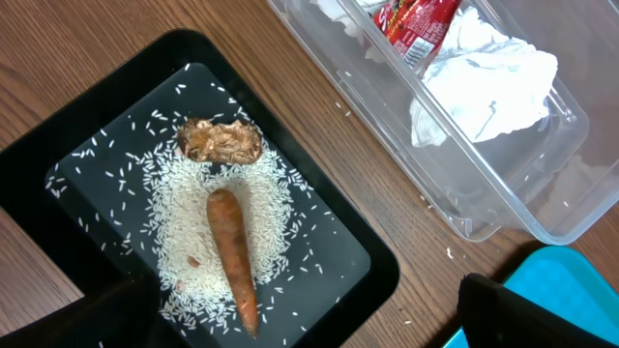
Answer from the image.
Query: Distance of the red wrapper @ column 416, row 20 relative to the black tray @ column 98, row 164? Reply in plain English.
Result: Estimated: 30.2 cm.
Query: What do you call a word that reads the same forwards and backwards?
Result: A palindrome
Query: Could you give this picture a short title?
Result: Sorting scraps on a wooden table
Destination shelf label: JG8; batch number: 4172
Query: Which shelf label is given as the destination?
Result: The destination shelf label is JG8.
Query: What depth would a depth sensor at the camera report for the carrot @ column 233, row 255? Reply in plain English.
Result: It's about 24.6 cm away.
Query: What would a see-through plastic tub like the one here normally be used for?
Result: Storing or holding things
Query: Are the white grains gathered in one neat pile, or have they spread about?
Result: They're heaped in the middle, with many scattered around loosely.
